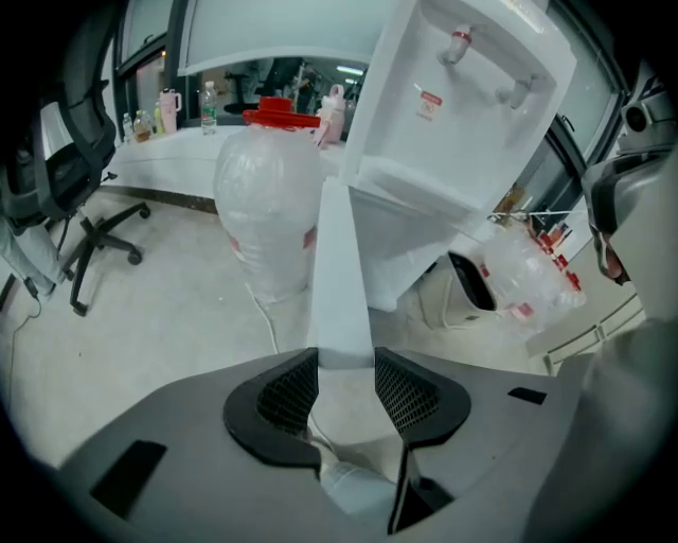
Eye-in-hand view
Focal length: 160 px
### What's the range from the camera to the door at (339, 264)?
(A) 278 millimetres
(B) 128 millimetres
(B) 128 millimetres

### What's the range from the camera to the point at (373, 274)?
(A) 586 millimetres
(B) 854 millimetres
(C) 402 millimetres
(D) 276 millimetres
(A) 586 millimetres

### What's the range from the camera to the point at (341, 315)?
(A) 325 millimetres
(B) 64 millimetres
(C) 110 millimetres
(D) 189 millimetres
(C) 110 millimetres

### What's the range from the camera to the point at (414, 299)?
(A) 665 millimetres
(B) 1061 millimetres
(A) 665 millimetres

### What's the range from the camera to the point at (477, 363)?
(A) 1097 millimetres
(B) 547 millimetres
(B) 547 millimetres

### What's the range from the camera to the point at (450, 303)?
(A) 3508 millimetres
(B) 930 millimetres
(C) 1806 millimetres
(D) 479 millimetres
(D) 479 millimetres

